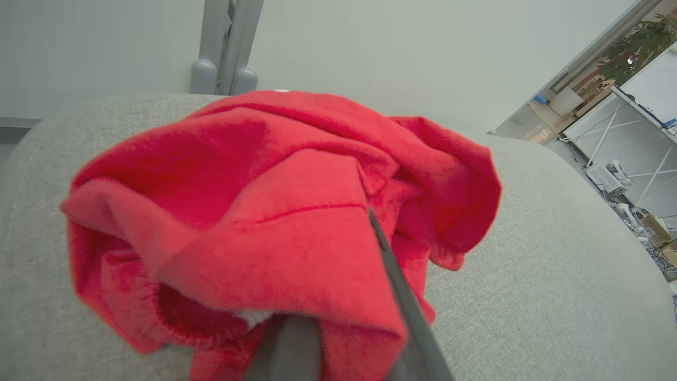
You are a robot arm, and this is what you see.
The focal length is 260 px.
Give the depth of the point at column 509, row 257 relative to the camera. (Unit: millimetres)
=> Approximately 243 mm.
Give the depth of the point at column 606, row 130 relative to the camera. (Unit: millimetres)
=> Approximately 2655 mm.
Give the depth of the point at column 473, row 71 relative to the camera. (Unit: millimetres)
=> Approximately 695 mm.
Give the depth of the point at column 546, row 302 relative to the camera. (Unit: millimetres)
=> Approximately 225 mm.
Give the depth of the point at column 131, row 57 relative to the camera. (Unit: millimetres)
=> Approximately 384 mm.
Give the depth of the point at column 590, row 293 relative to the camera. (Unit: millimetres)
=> Approximately 279 mm.
